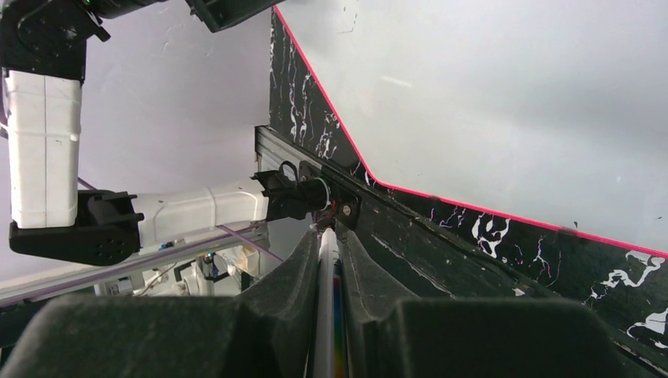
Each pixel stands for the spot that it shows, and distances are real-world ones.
[request] Report the point-to-point distance between the spot at x=332, y=280 and the spot at x=195, y=161.
[reply] Approx. 0.797 m.
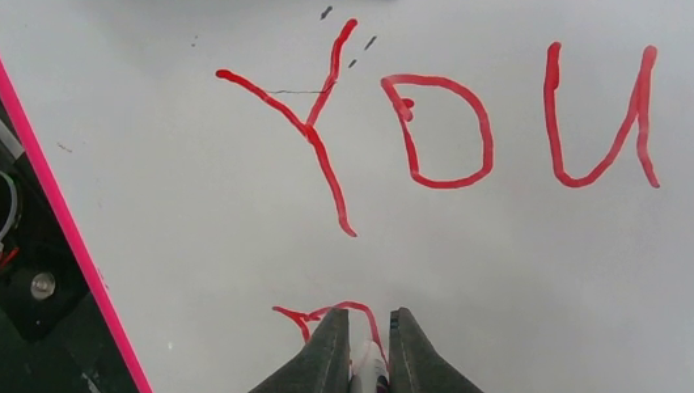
[request] Report the point-to-point distance between the spot at x=466, y=232 and the spot at x=200, y=330.
[reply] Approx. 0.111 m.
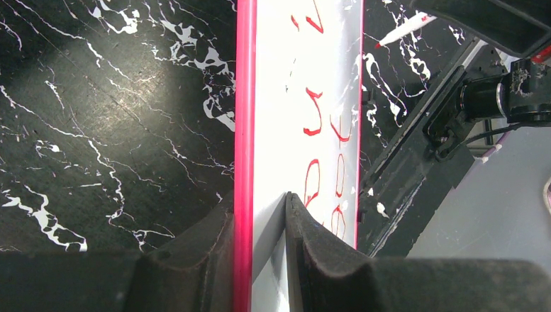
[request] Report the point-to-point distance between the spot at x=488, y=220 and the spot at x=59, y=115.
[reply] Approx. 0.627 m.
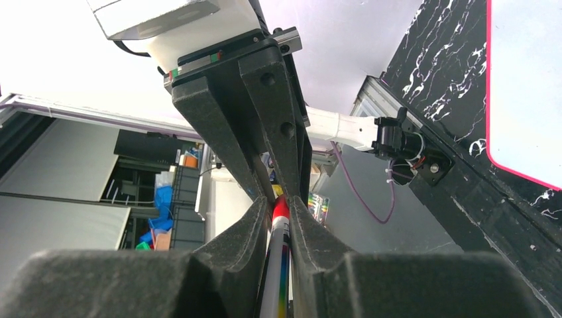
[request] Report the point-to-point distance between the spot at x=277, y=207 and the spot at x=84, y=136.
[reply] Approx. 3.874 m.
